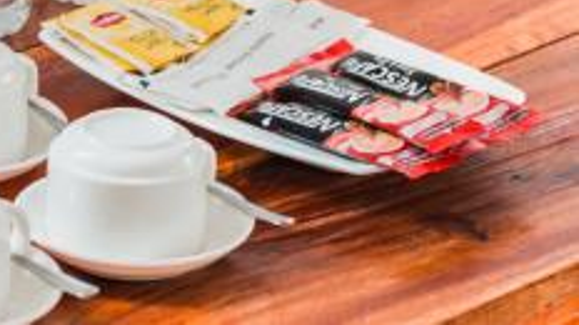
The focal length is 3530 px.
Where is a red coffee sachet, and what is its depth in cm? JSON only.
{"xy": [420, 91], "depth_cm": 183.6}
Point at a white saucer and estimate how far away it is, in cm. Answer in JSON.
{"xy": [18, 301], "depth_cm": 166.6}
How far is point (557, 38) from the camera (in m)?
1.973
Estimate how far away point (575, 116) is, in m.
1.865
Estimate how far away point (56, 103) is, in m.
1.884
